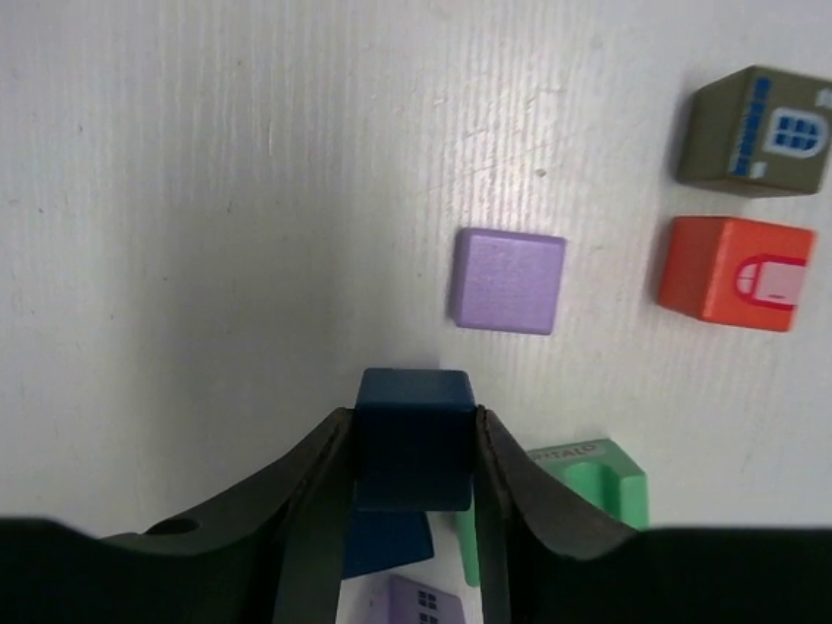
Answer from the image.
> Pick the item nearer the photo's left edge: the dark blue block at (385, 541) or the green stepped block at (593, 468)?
the dark blue block
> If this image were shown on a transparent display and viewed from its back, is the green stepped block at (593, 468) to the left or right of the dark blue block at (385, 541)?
left
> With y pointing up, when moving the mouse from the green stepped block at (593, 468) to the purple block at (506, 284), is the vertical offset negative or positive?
positive
